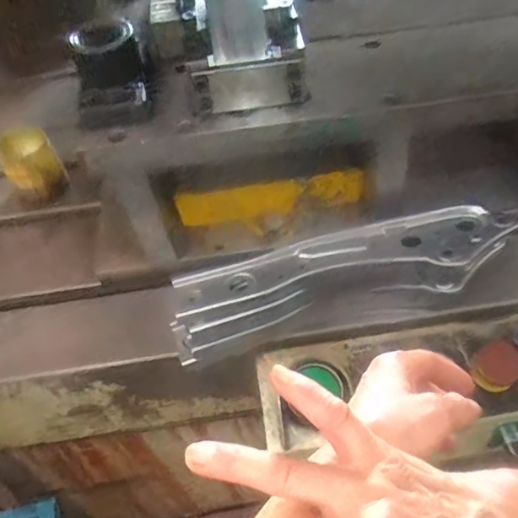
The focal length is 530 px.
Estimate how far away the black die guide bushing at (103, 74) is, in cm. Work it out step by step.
Opposite edges: (102, 19), (119, 126)
True span ≈ 12.0 cm
Span in the image = √((119 − 102)² + (126 − 19)²) = 108 px
Distance from the camera = focal length × true span ÷ span in the image = 530 × 12.0 ÷ 108 = 58.9 cm
